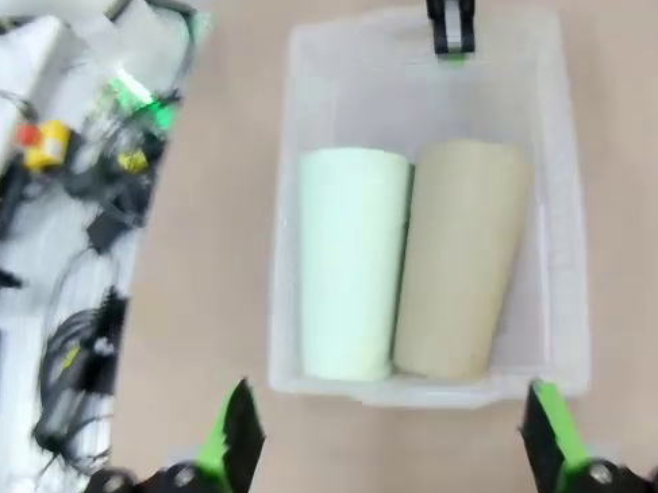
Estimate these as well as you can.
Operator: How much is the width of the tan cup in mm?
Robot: Around 71 mm
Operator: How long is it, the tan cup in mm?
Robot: Around 152 mm
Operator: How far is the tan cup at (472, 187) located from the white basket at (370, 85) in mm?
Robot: Around 215 mm
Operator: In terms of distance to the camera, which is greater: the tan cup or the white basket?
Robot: The white basket
